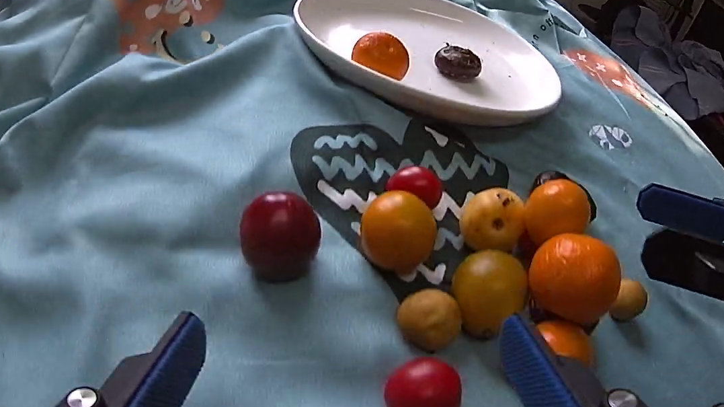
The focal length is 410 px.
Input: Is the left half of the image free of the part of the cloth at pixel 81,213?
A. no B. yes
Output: A.
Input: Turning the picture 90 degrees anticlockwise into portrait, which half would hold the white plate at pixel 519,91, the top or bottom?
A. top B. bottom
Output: A.
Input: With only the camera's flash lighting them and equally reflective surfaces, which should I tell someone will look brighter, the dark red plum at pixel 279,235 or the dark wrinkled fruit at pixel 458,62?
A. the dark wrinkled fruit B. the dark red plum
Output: B.
